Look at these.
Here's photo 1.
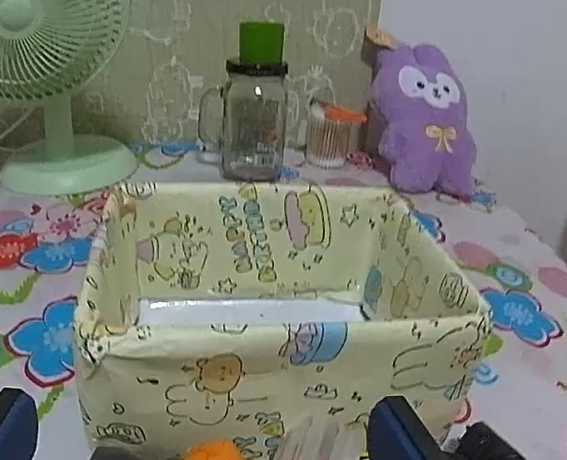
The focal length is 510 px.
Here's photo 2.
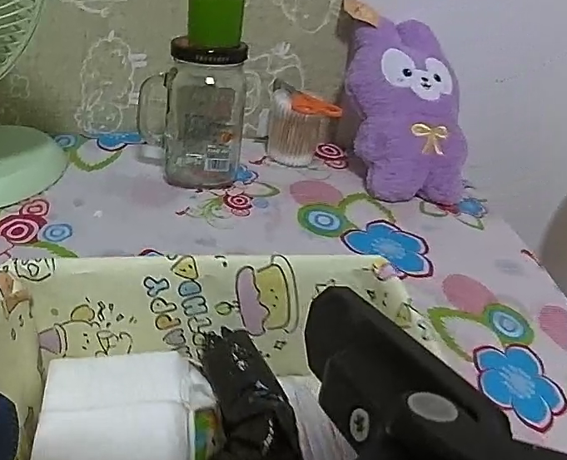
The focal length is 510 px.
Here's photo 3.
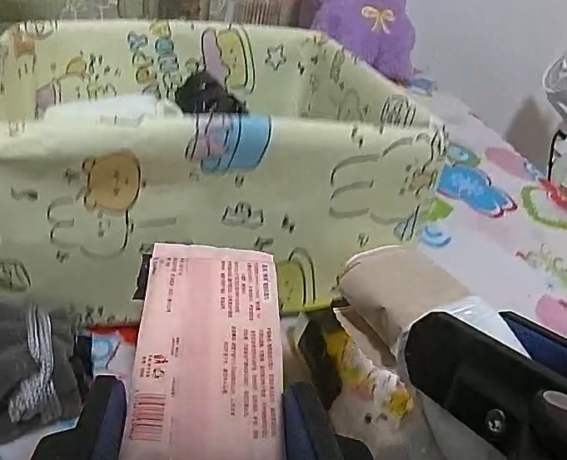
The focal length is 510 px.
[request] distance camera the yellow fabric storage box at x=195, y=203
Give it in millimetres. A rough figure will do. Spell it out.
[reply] One hundred eighty-two millimetres.
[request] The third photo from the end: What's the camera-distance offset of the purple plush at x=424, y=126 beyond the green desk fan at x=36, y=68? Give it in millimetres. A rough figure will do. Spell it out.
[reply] One hundred eighty-five millimetres.
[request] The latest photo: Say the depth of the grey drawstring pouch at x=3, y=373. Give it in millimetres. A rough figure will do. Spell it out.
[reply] One hundred forty-three millimetres.
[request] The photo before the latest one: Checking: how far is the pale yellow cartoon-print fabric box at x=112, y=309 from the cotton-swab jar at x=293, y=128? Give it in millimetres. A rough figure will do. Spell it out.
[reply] Three hundred sixty-three millimetres.
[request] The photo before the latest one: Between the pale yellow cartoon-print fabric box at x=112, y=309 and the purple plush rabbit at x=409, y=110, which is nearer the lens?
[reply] The pale yellow cartoon-print fabric box.
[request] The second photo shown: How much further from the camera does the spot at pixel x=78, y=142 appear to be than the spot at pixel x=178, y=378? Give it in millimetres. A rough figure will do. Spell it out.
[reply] Three hundred thirty-four millimetres.
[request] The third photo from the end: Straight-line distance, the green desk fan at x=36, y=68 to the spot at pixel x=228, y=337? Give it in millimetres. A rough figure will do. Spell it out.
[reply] Three hundred eighty millimetres.
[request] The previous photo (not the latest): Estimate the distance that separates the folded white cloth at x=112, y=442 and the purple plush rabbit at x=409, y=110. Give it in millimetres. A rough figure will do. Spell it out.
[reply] Four hundred fifty-one millimetres.
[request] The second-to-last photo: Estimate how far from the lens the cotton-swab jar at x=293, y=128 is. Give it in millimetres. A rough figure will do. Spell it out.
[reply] Five hundred fifty-one millimetres.
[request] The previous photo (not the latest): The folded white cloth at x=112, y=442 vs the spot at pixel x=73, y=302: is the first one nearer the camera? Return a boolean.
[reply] True
